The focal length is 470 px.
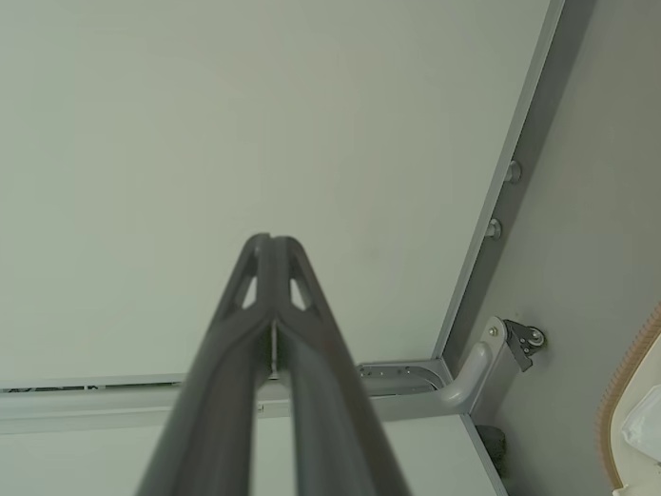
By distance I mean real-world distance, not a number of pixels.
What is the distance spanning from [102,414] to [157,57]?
589mm

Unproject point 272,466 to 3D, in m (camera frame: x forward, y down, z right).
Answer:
(0.758, 0.344, -0.093)

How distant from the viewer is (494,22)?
619 millimetres

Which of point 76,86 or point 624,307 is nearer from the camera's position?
point 76,86

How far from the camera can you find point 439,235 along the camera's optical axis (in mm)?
820

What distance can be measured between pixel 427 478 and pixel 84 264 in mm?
638

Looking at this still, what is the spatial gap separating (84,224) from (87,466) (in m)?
0.38

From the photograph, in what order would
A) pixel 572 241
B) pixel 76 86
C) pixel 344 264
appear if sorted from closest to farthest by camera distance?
1. pixel 76 86
2. pixel 572 241
3. pixel 344 264

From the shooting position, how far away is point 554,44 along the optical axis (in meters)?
0.73

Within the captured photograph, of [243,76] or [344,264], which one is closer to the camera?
[243,76]

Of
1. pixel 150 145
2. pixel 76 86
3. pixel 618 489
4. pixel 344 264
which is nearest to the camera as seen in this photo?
pixel 618 489

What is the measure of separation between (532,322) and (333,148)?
1.444 feet

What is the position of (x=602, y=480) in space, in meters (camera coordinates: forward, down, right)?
(0.699, 0.309, 0.360)

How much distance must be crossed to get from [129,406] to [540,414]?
69.0cm

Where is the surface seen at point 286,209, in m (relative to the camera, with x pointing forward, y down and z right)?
(0.729, -0.059, -0.069)

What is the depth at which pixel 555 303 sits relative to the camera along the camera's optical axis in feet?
2.52

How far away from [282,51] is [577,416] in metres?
0.66

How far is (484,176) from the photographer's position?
76.5 cm

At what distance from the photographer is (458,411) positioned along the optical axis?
0.88 m

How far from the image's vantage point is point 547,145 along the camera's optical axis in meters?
0.76

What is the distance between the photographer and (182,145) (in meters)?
0.63

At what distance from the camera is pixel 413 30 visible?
1.982 ft

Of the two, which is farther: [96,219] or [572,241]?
[572,241]
